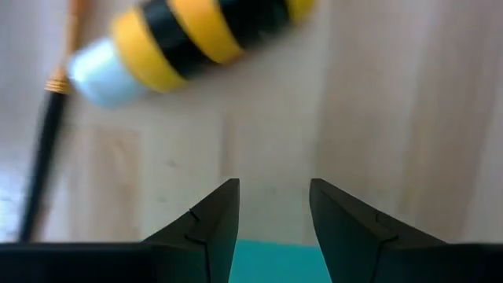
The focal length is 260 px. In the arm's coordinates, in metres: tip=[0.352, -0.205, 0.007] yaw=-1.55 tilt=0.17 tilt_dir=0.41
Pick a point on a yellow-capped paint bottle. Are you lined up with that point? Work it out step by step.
Yellow-capped paint bottle: pixel (175, 38)
Where the gripper would land: (276, 174)
Offset right in the picture ≈ -0.037 m
Offset up in the picture ≈ 0.060 m
Picture right, in the arm's axes = (cos(yaw), sin(yaw)) = (cos(-1.55), sin(-1.55)) = (0.021, -1.000)
Picture up, in the arm's axes = (-sin(yaw), cos(yaw)) = (1.000, 0.021)
Move = offset right × picture right + offset up × picture up = -0.037 × (0.021, -1.000) + 0.060 × (1.000, 0.021) = (0.059, 0.038) m
Target = tip + move = (0.352, -0.205) + (0.059, 0.038) = (0.411, -0.167) m
Length of the move = √(0.059² + 0.038²) = 0.070 m
Lined up (within 0.02 m)? 0.070 ≥ 0.02, so no
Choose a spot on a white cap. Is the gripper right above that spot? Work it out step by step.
White cap: pixel (102, 79)
Where the gripper would land: (276, 174)
Offset right in the picture ≈ -0.069 m
Offset up in the picture ≈ 0.046 m
Picture right, in the arm's axes = (cos(yaw), sin(yaw)) = (cos(-1.55), sin(-1.55)) = (0.021, -1.000)
Picture up, in the arm's axes = (-sin(yaw), cos(yaw)) = (1.000, 0.021)
Move = offset right × picture right + offset up × picture up = -0.069 × (0.021, -1.000) + 0.046 × (1.000, 0.021) = (0.045, 0.070) m
Target = tip + move = (0.352, -0.205) + (0.045, 0.070) = (0.397, -0.135) m
Length of the move = √(0.045² + 0.070²) = 0.083 m
Lined up (within 0.02 m)? 0.083 ≥ 0.02, so no
